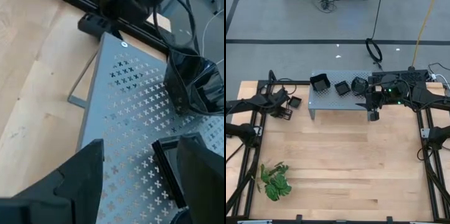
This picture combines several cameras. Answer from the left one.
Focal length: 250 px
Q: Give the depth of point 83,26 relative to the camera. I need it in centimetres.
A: around 44.0 centimetres
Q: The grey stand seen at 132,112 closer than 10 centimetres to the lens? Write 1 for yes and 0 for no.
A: 0
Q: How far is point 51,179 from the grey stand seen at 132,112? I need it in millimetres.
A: around 206 millimetres
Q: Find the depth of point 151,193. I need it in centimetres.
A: around 22.8 centimetres
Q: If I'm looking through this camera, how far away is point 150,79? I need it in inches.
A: around 12.5 inches
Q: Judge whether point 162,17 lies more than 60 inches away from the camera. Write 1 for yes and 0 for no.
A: 0
